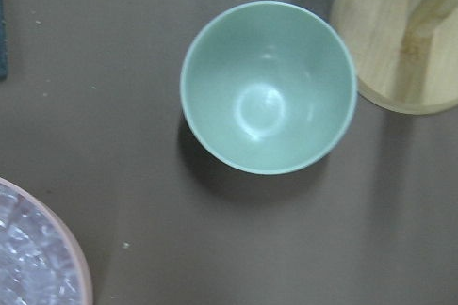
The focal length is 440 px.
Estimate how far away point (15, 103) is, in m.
0.404
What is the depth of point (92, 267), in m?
0.396
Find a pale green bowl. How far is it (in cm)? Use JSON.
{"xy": [269, 75], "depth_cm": 38.1}
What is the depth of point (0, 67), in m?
0.396
